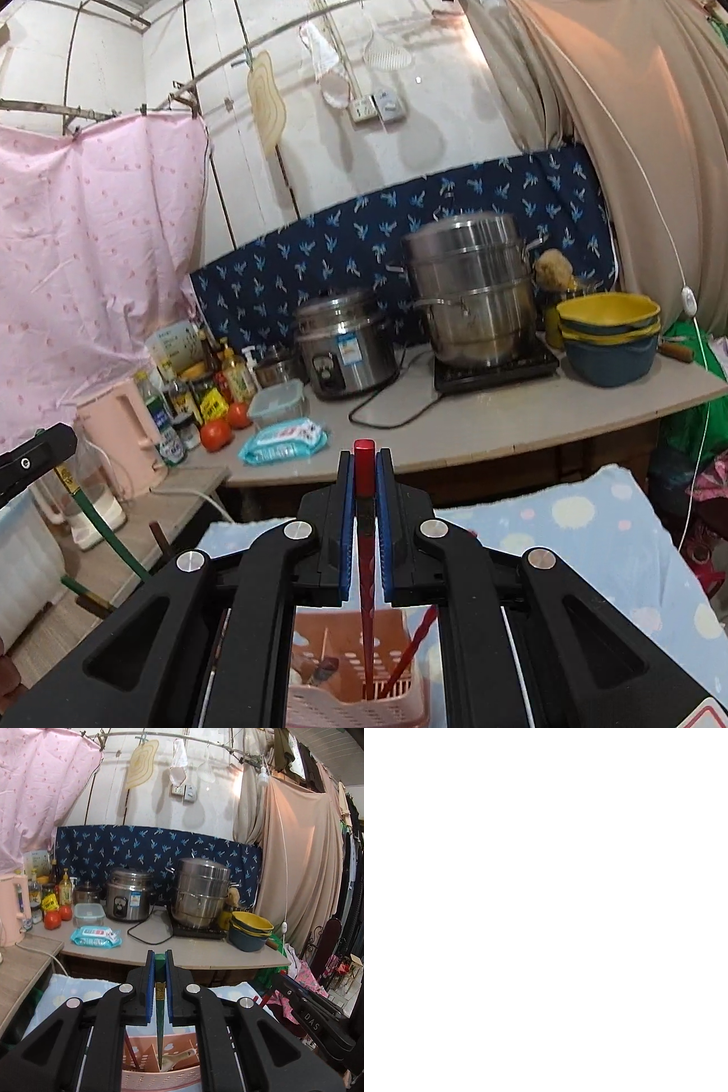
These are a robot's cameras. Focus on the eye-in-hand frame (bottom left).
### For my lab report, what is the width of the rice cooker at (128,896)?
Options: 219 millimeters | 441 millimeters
219 millimeters

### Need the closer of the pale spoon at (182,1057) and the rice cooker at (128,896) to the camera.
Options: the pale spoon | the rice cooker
the pale spoon

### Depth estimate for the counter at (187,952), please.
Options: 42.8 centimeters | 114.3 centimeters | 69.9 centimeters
69.9 centimeters

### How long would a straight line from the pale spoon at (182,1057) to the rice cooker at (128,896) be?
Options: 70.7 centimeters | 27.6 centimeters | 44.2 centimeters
70.7 centimeters

